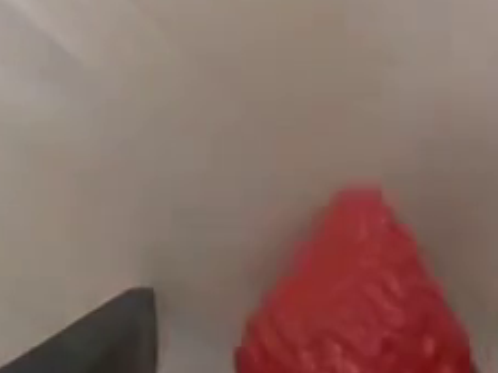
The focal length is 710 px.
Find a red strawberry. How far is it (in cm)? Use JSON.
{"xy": [356, 367], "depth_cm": 9.3}
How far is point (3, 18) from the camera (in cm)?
9.6
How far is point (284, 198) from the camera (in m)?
0.10
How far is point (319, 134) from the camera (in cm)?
10.1
